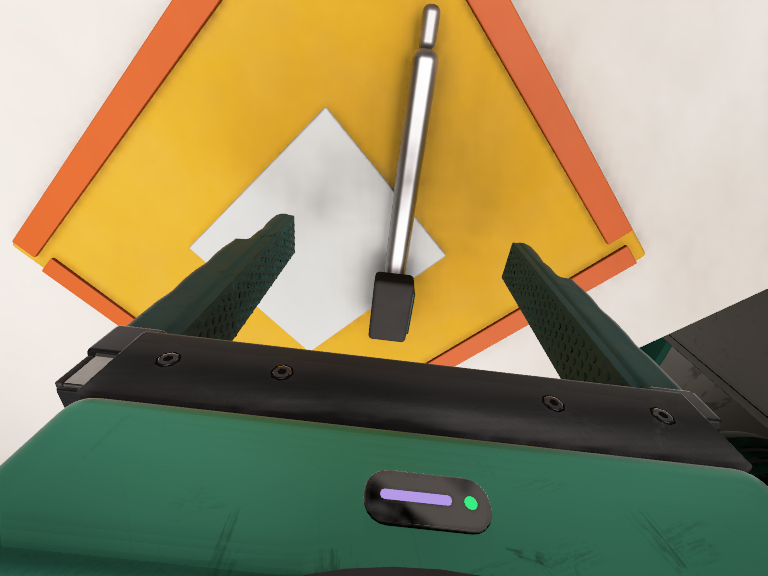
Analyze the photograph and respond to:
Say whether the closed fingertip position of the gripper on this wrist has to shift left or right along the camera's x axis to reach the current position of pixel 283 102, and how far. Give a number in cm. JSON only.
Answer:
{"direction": "left", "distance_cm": 7.4}

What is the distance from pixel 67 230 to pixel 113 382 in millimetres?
284

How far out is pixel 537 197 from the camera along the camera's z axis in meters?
0.236

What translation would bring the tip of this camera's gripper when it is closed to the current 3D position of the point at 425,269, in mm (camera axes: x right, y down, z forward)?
(22, 10, 56)

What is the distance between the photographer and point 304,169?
0.231 m

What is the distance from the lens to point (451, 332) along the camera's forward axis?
29.3cm

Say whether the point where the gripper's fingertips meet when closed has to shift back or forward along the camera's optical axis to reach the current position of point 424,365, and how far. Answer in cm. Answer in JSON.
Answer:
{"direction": "back", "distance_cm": 12.7}

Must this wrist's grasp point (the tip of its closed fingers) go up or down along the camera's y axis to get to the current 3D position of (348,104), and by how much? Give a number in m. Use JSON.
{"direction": "up", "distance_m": 0.091}

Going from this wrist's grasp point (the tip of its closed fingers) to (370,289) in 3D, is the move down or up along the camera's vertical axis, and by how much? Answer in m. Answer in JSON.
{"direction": "down", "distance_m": 0.026}

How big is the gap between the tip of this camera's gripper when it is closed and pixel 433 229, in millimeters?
54

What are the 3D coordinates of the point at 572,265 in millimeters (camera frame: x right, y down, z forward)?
(143, -17, 259)

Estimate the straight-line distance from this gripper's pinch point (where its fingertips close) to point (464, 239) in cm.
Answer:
6.8

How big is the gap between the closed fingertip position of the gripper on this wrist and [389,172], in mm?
60

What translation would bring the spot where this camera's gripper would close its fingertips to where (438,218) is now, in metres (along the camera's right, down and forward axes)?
(0.029, -0.026, 0.039)

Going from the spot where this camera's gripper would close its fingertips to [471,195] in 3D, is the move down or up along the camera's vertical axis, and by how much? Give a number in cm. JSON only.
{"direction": "up", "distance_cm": 4.0}

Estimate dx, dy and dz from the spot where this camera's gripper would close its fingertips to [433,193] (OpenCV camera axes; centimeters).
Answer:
(2.4, -4.1, 3.1)

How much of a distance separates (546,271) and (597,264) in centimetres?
11.9

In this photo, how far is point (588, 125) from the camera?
8.68 inches

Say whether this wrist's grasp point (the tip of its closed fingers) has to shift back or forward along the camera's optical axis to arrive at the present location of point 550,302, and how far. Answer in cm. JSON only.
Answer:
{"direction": "back", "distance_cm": 5.7}

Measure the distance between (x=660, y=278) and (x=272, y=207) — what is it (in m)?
0.304
